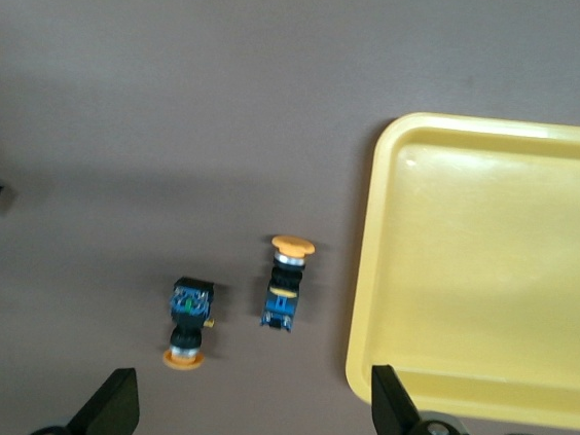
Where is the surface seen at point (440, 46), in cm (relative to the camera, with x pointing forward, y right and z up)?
(34.3, 12.8, 14.5)

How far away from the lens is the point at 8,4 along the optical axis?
13.79 inches

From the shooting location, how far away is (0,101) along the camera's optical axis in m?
0.363

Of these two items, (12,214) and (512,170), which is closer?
(512,170)

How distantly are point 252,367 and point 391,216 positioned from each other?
0.201m

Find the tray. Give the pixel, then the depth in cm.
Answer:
(485, 267), 36.9 cm

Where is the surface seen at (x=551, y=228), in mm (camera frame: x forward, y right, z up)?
(361, 236, -10)

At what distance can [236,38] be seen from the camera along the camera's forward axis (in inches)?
13.69

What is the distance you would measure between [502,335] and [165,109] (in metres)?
0.380

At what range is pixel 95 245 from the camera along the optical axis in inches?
14.99

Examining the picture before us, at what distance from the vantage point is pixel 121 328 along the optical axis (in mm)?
393

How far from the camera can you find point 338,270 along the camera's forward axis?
0.374 metres

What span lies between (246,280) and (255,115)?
0.153 metres

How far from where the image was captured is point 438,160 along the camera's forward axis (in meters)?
0.356

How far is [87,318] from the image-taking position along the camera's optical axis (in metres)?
0.393

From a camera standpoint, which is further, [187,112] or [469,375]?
[469,375]

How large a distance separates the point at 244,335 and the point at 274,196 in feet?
0.462

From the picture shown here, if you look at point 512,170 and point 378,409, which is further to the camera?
point 512,170
